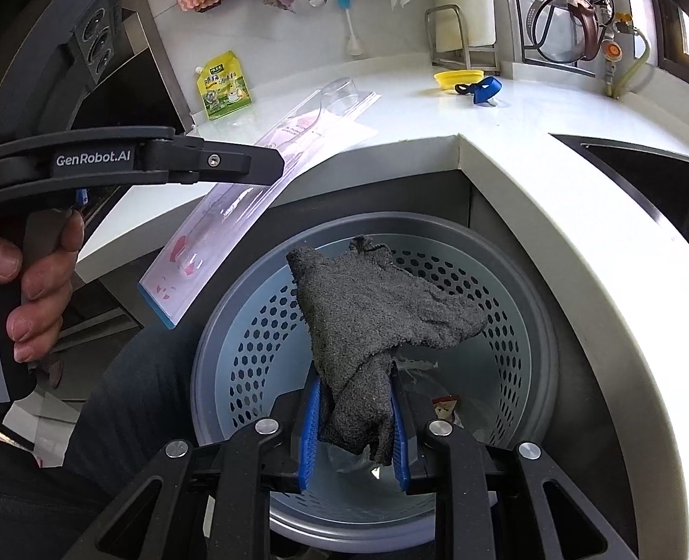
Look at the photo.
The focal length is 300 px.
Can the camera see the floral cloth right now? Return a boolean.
False
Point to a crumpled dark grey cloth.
<375, 308>
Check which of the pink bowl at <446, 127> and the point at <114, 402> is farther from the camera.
No pink bowl in this image.
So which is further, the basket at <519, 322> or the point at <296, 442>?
The basket at <519, 322>.
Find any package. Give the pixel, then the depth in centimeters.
<217, 236>, 13.7 cm
